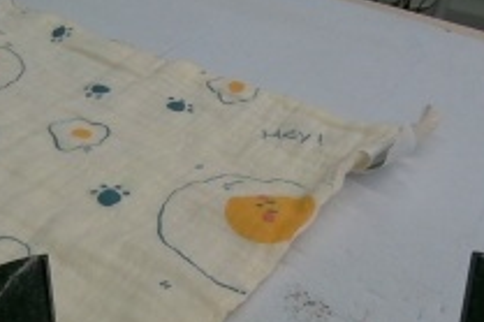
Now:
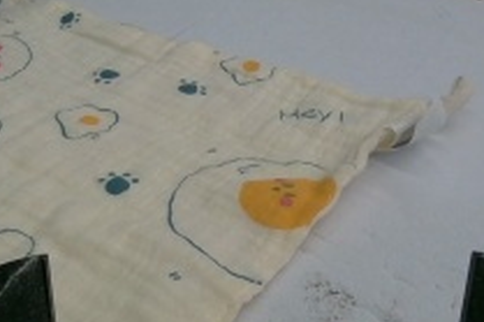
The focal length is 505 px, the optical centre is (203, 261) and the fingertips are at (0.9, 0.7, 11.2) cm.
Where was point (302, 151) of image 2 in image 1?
[283, 170]
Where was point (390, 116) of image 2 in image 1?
[364, 140]
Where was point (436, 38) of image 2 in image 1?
[408, 67]
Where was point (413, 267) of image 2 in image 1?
[384, 281]
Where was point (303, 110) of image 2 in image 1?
[284, 131]
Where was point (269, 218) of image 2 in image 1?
[253, 233]
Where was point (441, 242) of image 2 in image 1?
[409, 258]
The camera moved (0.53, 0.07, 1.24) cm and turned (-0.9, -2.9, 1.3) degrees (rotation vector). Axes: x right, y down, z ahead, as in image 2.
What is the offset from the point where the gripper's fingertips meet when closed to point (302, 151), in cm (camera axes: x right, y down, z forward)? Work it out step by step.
In image 1: (283, 170)
Lens distortion: small
Without the rotation = (283, 170) rotated by (0.9, 2.9, -1.3) degrees = (308, 159)
Parallax in y = 159 - 151 = 8 px, too small to triangulate
Depth ~ 22.6 cm
Right of the camera = (x - centre x) * depth / focal length = (302 - 203) * 22.6 / 505 = 4.4 cm
Down from the camera = (y - centre y) * depth / focal length = (151 - 261) * 22.6 / 505 = -4.9 cm
From the fingertips = (right, down, depth) - fingertips = (4.4, -4.9, 22.6) - (0.9, 0.7, 11.2) = (3.5, -5.6, 11.4) cm
Between the fingers? no
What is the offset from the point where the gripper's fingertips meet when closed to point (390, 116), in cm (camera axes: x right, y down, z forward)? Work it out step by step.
In image 1: (364, 140)
Lens distortion: small
Without the rotation = (364, 140) rotated by (0.9, 2.9, -1.3) degrees = (390, 125)
Parallax in y = 125 - 116 = 9 px, too small to triangulate
Depth ~ 24.1 cm
Right of the camera = (x - centre x) * depth / focal length = (390 - 203) * 24.1 / 505 = 8.9 cm
Down from the camera = (y - centre y) * depth / focal length = (116 - 261) * 24.1 / 505 = -6.9 cm
From the fingertips = (right, down, depth) - fingertips = (8.9, -6.9, 24.1) - (0.9, 0.7, 11.2) = (8.0, -7.6, 12.9) cm
Between the fingers? no
